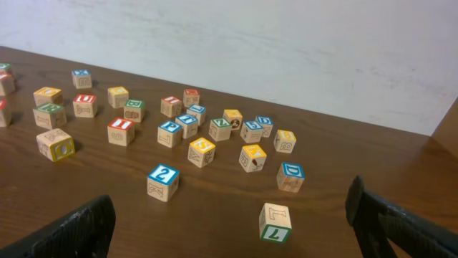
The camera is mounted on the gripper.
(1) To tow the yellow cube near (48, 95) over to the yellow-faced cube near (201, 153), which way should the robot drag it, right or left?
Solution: Right
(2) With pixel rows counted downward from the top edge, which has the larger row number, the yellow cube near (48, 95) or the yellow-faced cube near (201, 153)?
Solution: The yellow-faced cube
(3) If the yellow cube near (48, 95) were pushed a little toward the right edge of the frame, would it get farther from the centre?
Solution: No
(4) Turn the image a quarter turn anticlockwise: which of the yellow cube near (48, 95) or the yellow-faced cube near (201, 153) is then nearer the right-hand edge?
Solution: The yellow-faced cube
